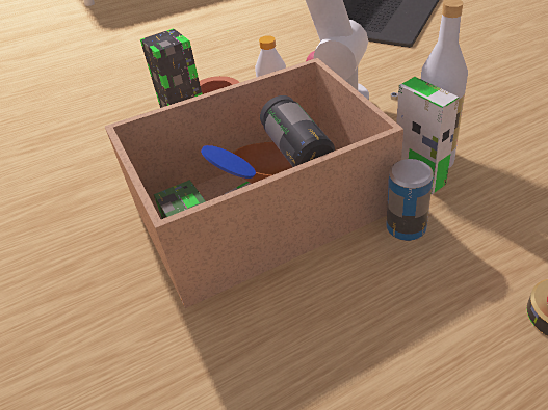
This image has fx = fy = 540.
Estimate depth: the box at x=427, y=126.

84.6 cm

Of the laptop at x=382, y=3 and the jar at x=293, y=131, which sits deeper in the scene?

The laptop

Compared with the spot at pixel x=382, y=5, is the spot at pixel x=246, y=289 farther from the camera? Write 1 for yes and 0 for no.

0

